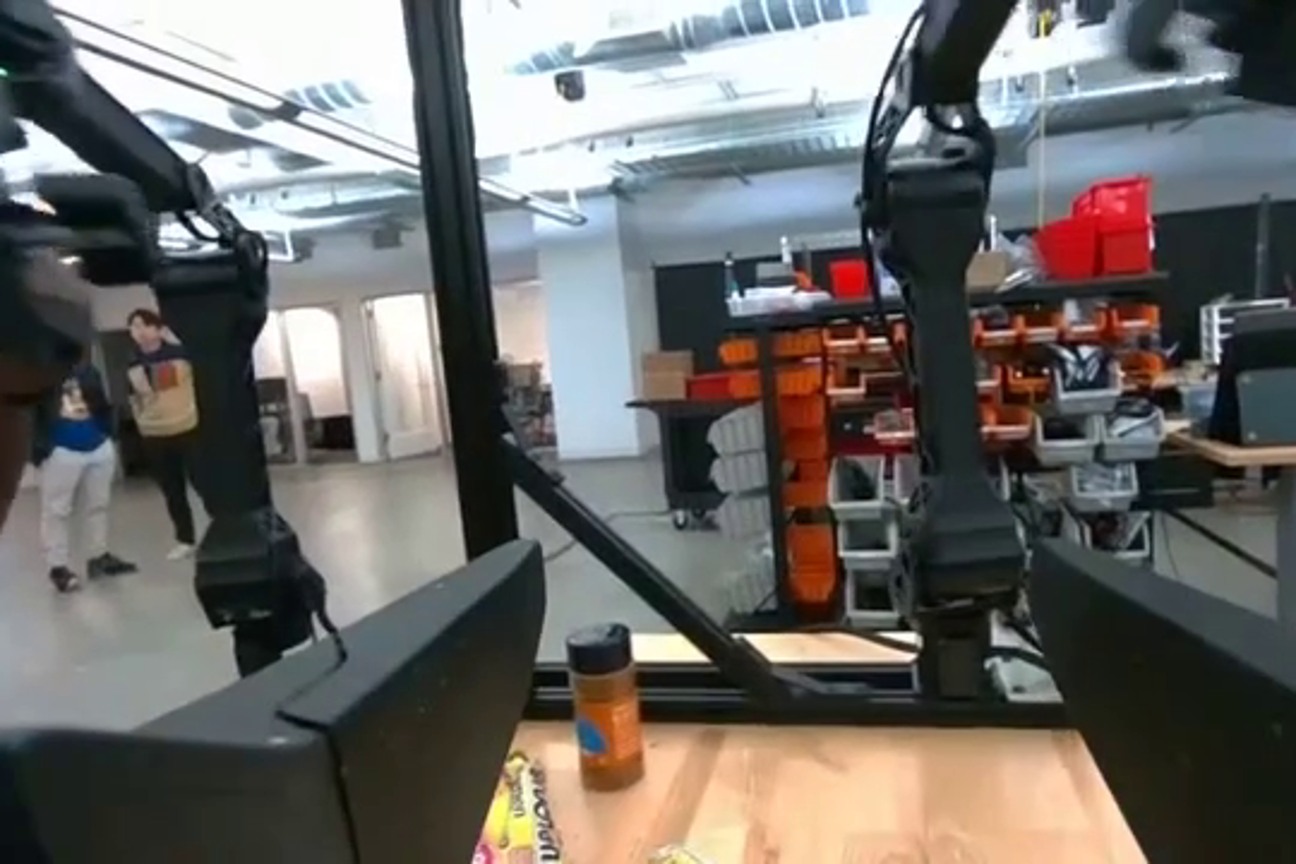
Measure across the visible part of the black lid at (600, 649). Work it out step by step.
Real span ≈ 4.2 cm
Endpoints: (567, 649), (630, 649)
Apparent span = 630 - 567 = 63 px
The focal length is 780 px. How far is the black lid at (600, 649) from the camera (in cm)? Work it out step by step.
Distance = focal length × real span / apparent span = 780 × 4.2 / 63 = 52.0 cm
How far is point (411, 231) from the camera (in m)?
4.895
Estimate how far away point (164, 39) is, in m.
3.536
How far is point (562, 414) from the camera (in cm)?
528.9
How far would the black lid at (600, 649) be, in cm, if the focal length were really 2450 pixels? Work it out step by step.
Distance = focal length × real span / apparent span = 2450 × 4.2 / 63 = 163.3 cm
